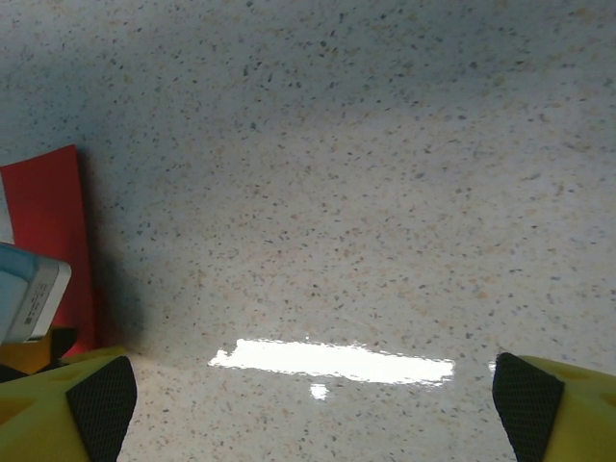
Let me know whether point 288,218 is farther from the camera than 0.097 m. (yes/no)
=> yes
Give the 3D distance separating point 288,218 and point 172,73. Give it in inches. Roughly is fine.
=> approx. 5 in
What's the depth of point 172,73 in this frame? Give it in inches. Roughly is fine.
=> approx. 9 in
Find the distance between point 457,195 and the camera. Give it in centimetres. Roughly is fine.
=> approx. 19 cm
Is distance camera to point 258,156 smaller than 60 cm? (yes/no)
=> yes
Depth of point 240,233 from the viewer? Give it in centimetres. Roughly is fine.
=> approx. 23 cm
